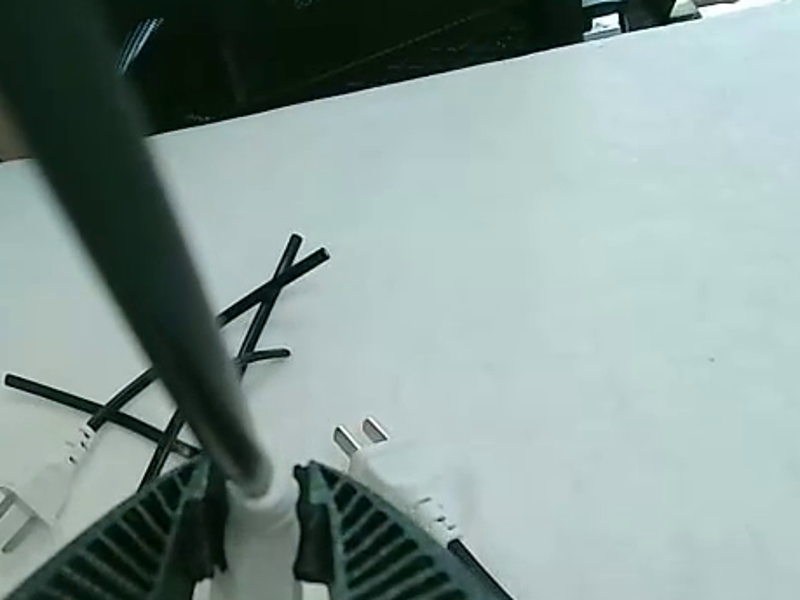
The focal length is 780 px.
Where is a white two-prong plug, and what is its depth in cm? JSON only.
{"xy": [417, 477], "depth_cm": 24.8}
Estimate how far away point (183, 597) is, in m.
0.112
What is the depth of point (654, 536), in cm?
22.3
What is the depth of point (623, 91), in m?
0.366
